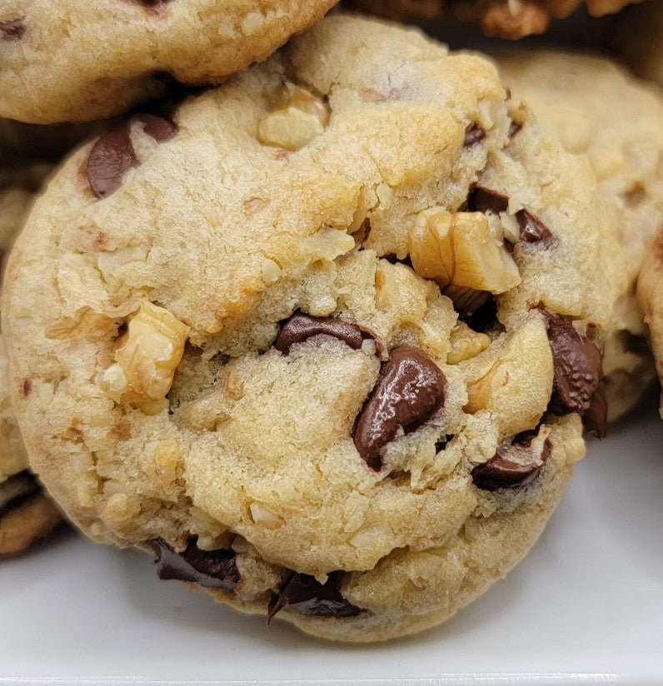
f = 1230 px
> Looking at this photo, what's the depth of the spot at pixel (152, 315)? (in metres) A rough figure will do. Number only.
0.14
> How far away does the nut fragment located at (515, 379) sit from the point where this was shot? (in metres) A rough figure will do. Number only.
0.14
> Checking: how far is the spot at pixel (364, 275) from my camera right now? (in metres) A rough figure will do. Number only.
0.14
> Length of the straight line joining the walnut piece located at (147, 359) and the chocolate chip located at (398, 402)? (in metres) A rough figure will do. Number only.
0.03
